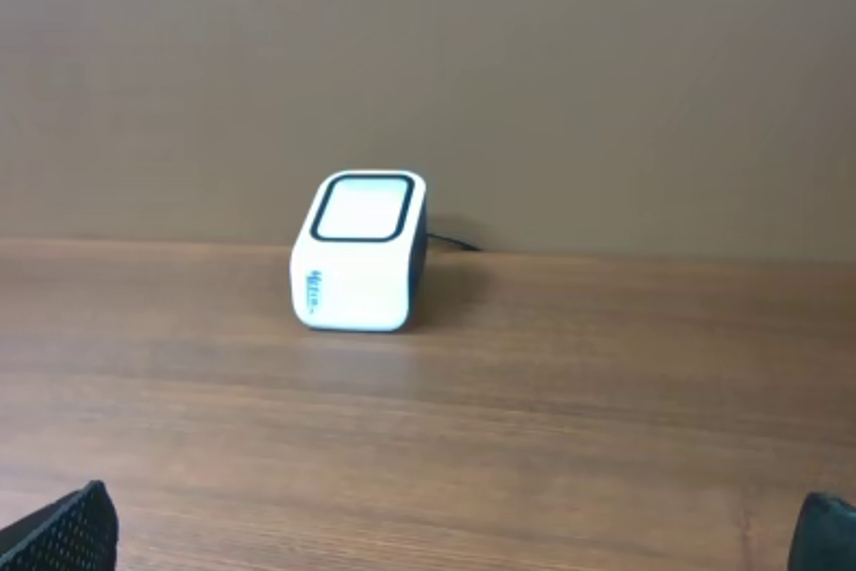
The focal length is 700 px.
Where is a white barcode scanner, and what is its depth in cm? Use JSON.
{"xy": [362, 238], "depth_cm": 52.1}
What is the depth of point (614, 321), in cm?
52.1
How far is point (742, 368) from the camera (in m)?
0.457
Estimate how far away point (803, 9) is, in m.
0.517
